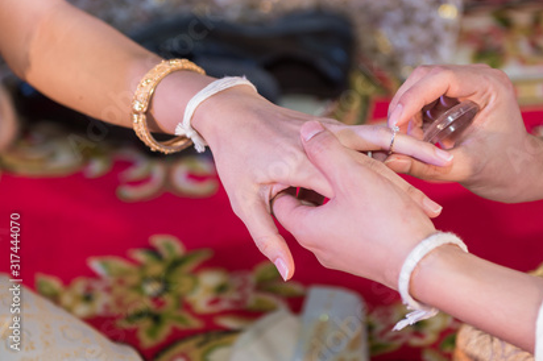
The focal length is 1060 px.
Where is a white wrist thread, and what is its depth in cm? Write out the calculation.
Location: (409, 270)
Opposite edges: (400, 330), (438, 232)
Size in pixels = √((438 - 400)² + (330 - 232)²) = 105 px
True size ≈ 6.4 cm
Depth = focal length × true size / size in pixels = 1060 × 6.4 / 105 = 64.6 cm
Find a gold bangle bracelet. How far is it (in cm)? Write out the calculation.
Location: (146, 100)
Opposite edges: (152, 150), (164, 61)
Size in pixels = √((164 - 152)² + (150 - 61)²) = 90 px
True size ≈ 6.8 cm
Depth = focal length × true size / size in pixels = 1060 × 6.8 / 90 = 80.1 cm
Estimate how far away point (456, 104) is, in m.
0.748
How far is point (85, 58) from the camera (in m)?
0.829
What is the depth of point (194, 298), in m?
1.013
